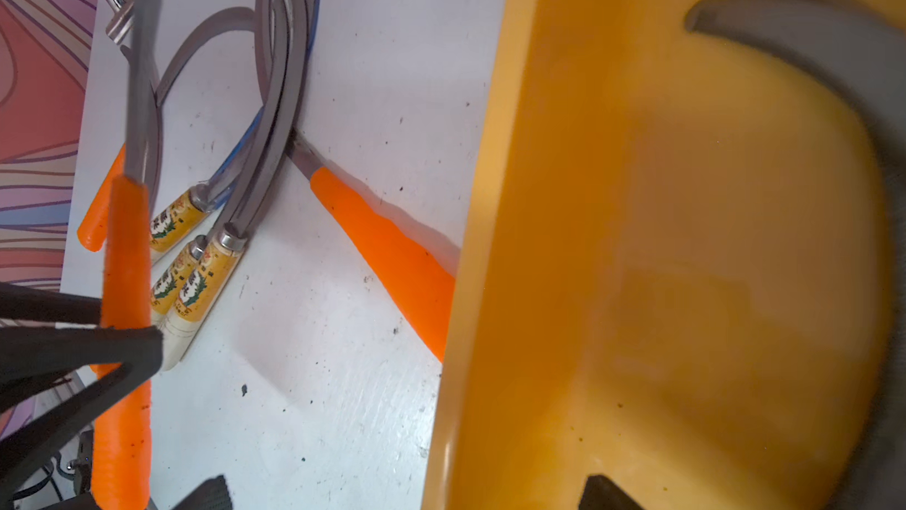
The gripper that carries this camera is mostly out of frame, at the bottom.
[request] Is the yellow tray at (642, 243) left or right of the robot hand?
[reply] right
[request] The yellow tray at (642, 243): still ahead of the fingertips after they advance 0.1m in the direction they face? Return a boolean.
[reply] false
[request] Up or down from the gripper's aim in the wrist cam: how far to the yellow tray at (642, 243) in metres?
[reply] up: 0.043
